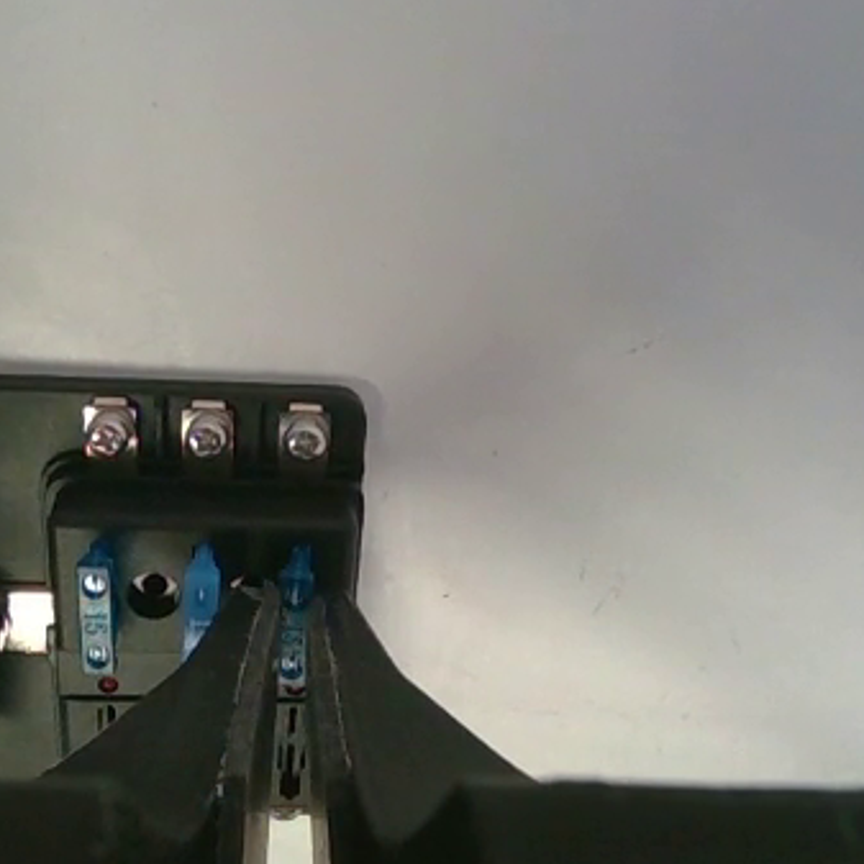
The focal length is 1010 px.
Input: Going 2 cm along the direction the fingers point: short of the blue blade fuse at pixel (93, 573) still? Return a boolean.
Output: False
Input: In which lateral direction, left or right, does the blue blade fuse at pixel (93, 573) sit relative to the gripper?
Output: Left
